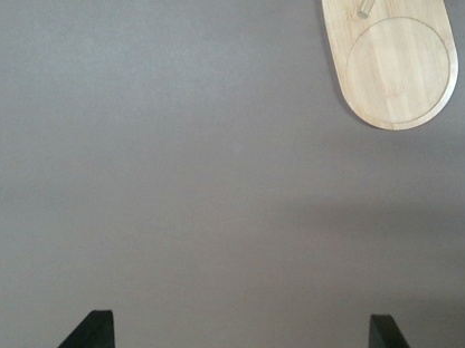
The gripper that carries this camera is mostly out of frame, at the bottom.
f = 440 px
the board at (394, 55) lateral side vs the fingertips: Right
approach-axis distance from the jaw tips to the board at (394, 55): 35.1 cm
